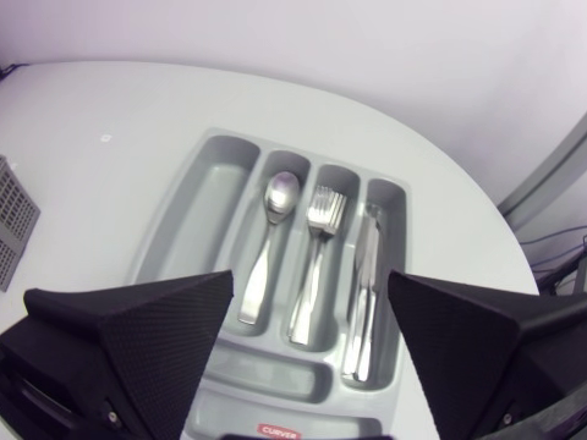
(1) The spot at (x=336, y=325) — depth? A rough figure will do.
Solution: Around 26 centimetres.
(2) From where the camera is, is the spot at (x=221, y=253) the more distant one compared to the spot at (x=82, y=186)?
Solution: No.
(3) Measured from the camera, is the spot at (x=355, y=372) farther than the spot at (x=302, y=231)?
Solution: No.
